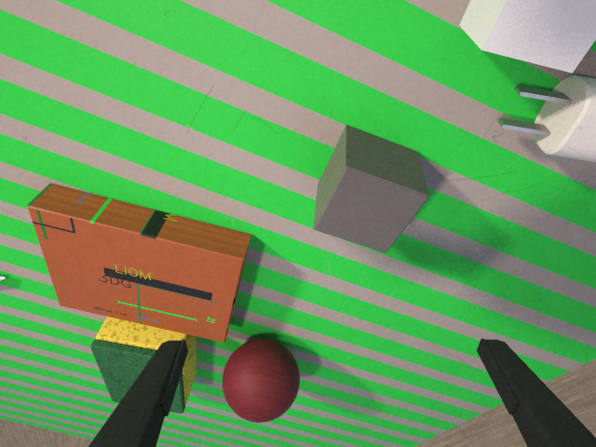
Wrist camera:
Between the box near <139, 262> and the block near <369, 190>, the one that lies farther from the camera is the box.
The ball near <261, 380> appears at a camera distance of 0.243 meters.
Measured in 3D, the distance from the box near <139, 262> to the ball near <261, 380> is 0.112 meters.
